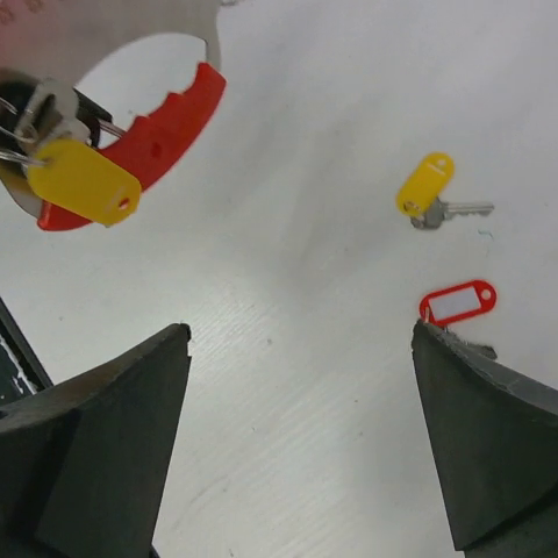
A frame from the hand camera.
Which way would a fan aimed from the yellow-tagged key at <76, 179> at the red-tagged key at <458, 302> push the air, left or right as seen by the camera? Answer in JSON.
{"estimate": "right"}
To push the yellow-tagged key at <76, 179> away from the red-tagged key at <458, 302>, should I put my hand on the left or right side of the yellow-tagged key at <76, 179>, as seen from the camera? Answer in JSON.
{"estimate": "right"}
